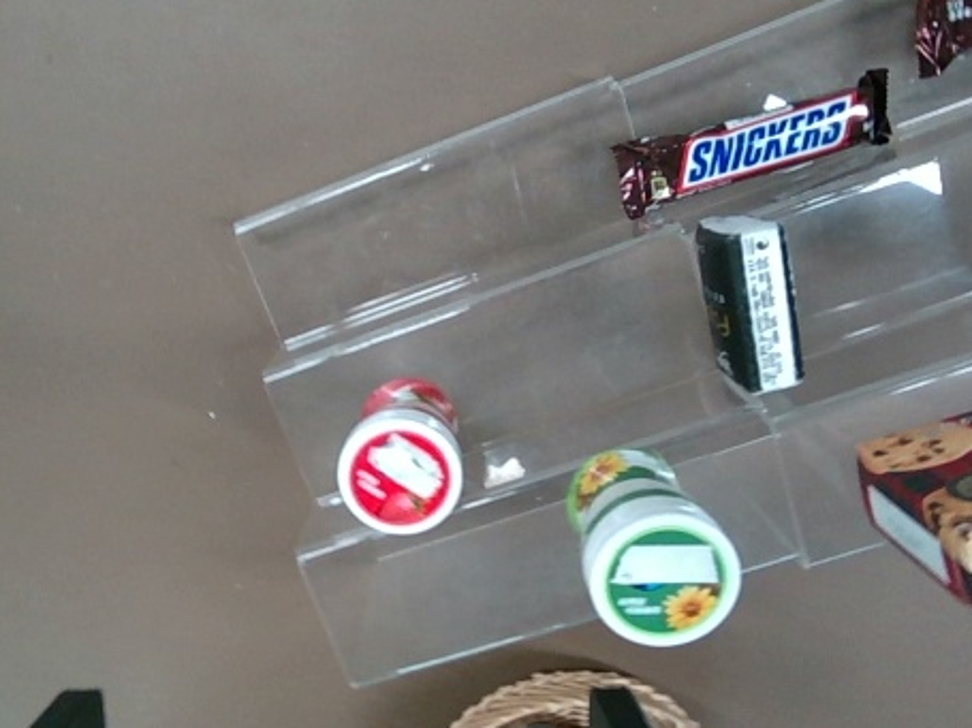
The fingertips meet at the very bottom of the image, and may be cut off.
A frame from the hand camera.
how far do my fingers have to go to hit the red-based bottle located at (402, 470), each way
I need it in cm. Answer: Right by 0.8 centimeters, then up by 0.2 centimeters, then forward by 20.9 centimeters.
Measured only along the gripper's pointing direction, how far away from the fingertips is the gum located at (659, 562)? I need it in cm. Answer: About 14.4 centimeters.
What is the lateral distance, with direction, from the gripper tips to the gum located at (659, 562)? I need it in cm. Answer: Right by 10.2 centimeters.
